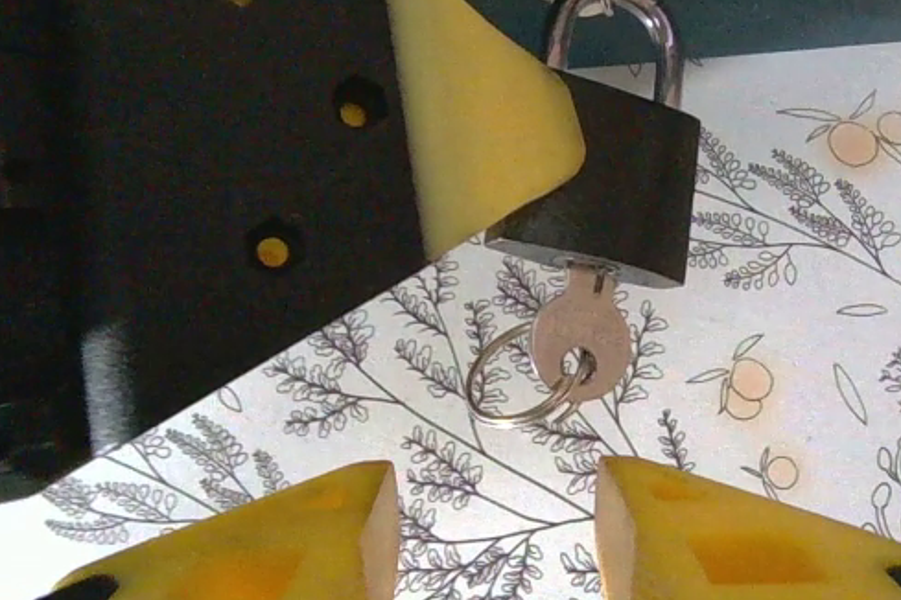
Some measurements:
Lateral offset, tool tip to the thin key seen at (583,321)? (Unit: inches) right by 0.5
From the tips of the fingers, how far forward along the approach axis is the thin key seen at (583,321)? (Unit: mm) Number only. 20
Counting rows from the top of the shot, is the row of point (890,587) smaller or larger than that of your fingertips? larger
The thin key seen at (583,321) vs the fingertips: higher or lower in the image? higher
